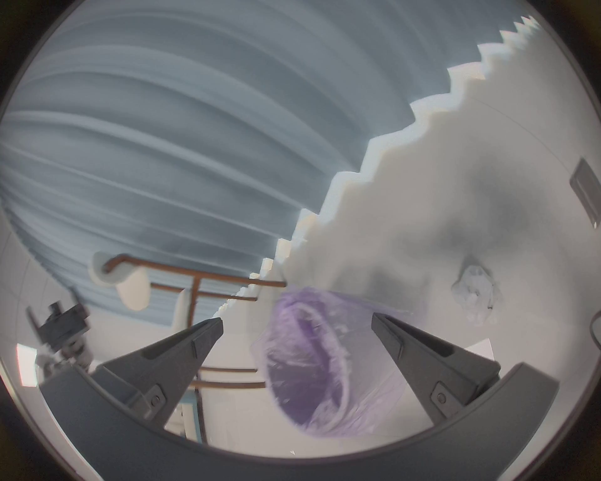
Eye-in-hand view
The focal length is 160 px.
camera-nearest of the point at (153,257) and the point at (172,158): The point at (172,158).
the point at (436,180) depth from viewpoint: 30.3 cm.
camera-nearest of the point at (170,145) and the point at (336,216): The point at (170,145).
